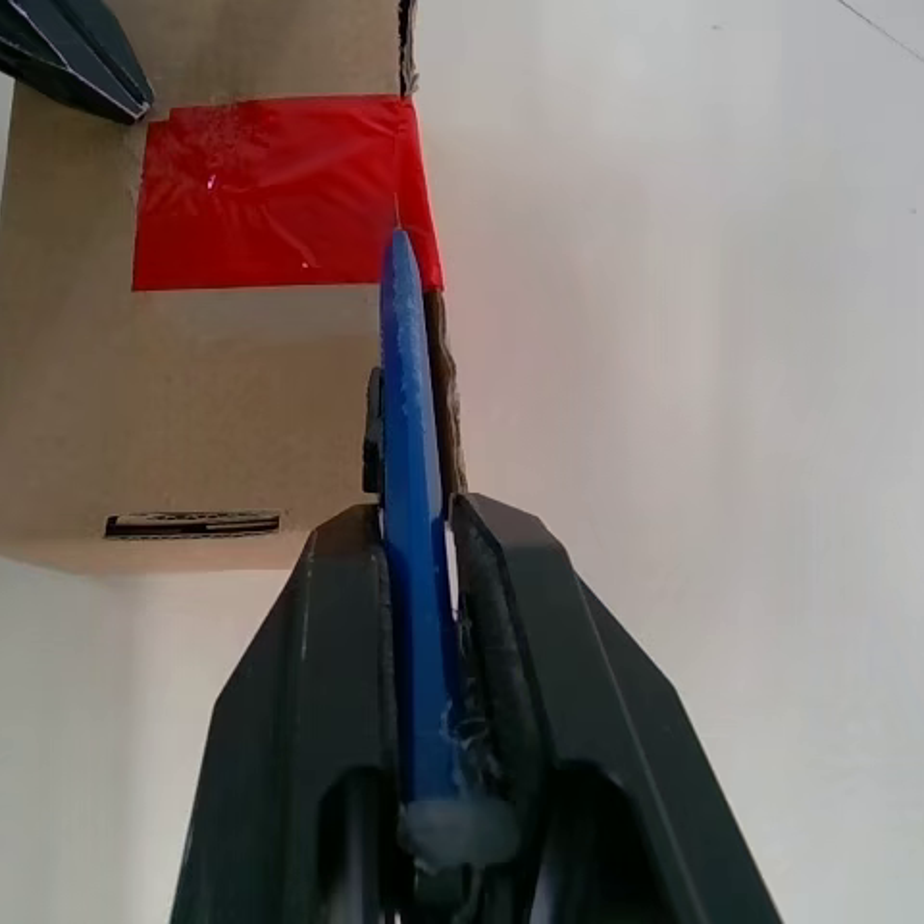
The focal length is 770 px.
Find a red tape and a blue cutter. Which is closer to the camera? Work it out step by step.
Red tape: at (282, 193), depth ~ 15.6 cm
Blue cutter: at (412, 443), depth ~ 8.9 cm
Compare the depths: 8.9 < 15.6
Answer: blue cutter
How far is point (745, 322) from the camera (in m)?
0.218
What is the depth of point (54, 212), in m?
0.158
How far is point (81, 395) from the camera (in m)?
0.147
